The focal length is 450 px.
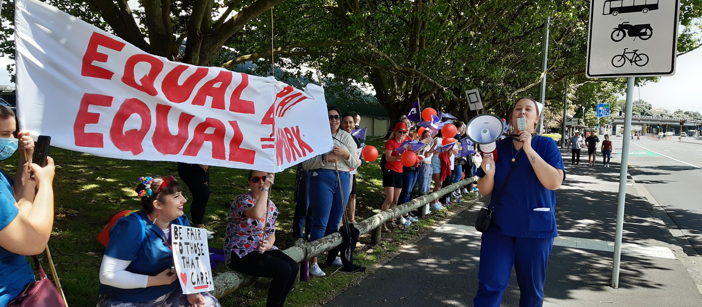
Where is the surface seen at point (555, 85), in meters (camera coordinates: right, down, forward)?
(14.96, -5.00, 33.16)

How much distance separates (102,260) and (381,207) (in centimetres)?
665

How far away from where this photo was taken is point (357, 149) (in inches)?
208

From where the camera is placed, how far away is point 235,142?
3.10 m

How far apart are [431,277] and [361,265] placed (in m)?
0.79

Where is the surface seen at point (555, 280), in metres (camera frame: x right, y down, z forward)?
(2.15, 1.33, 4.75)

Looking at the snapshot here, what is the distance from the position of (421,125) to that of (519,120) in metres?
4.43

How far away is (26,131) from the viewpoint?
2018 millimetres

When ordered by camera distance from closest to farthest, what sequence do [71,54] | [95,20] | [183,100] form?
[71,54] → [183,100] → [95,20]

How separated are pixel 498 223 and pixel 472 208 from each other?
247 inches

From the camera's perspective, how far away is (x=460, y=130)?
954 cm

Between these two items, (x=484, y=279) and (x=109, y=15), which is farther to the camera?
(x=109, y=15)

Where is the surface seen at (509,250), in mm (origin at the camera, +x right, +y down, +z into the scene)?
(1069, 654, 3043)

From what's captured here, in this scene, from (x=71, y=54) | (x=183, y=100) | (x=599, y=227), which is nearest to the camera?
(x=71, y=54)

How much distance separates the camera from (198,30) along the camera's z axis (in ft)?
25.2

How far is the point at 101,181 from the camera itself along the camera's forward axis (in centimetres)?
761

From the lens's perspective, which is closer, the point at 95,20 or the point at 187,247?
the point at 187,247

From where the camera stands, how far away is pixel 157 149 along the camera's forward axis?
8.80ft

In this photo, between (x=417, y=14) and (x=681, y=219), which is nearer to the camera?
(x=681, y=219)

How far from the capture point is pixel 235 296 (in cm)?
405

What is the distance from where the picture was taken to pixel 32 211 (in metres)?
1.81

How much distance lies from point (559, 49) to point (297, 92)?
1904cm

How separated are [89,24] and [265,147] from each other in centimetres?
131
